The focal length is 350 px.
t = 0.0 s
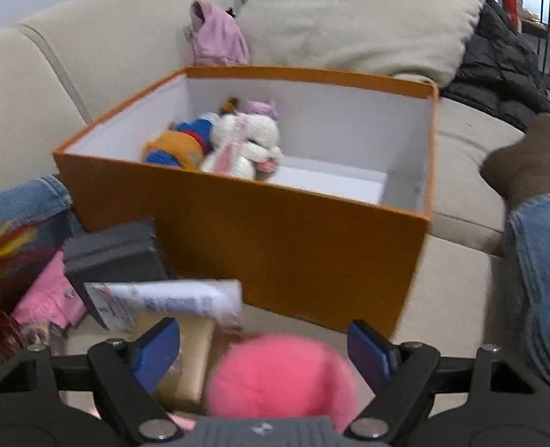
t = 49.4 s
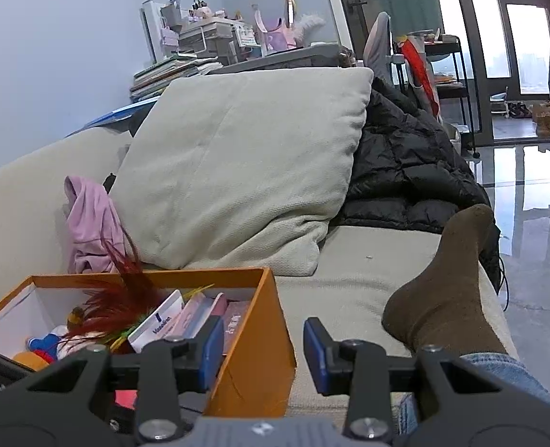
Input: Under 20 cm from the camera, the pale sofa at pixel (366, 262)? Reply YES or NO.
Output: NO.
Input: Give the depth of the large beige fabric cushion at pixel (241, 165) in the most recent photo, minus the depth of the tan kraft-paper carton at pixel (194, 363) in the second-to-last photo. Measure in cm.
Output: 32.5 cm.
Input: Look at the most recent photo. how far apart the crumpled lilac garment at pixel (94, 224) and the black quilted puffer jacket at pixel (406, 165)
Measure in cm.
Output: ~52.2 cm.
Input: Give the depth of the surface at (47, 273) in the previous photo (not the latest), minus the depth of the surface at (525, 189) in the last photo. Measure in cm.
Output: -115.5 cm.
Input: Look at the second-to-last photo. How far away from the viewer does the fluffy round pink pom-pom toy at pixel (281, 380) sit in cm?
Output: ~15.7 cm.
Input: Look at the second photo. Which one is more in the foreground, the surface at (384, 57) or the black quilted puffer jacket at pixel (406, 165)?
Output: The black quilted puffer jacket at pixel (406, 165).
